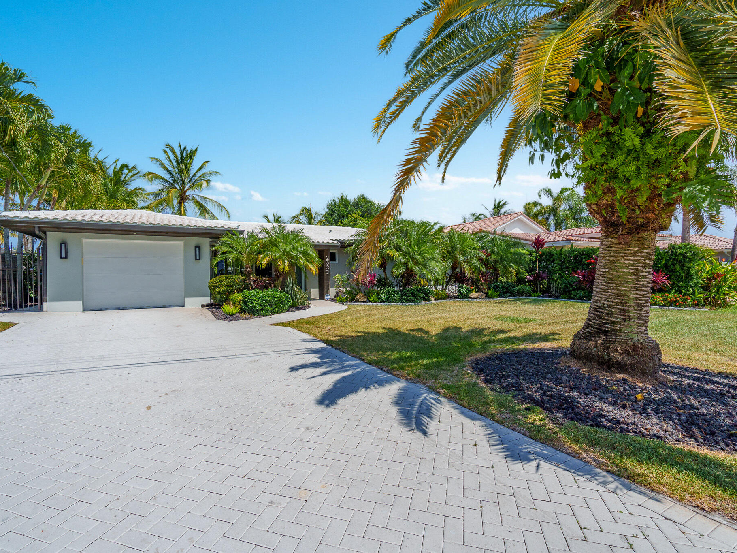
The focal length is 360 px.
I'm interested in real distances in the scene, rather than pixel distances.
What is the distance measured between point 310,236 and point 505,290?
32.5 feet

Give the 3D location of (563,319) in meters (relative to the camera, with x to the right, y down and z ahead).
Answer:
(5.85, 1.30, 11.24)

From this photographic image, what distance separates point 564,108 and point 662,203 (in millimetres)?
1802

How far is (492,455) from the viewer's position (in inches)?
139

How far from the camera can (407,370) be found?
630 cm

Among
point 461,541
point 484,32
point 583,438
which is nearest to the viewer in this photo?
point 461,541

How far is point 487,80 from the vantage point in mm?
5727

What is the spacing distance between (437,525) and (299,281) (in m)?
15.6

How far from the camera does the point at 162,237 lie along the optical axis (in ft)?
44.4

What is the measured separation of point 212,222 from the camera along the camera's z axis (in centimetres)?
1606

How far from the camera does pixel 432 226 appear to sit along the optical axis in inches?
674

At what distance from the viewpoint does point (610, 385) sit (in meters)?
4.92

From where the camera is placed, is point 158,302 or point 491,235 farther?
point 491,235

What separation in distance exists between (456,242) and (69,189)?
69.8 feet

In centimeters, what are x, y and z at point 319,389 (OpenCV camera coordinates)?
(-74, 168, 537)

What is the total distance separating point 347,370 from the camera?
6294mm

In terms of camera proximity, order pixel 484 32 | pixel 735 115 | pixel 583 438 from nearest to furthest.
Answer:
pixel 735 115
pixel 583 438
pixel 484 32

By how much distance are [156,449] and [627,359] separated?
19.3 ft

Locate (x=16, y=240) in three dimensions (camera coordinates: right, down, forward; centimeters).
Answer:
(-1980, -205, 1945)

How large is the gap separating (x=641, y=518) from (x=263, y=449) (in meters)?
3.12

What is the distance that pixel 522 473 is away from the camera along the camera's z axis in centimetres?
323

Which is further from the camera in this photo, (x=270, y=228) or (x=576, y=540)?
(x=270, y=228)

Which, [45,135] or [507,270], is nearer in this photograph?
[45,135]
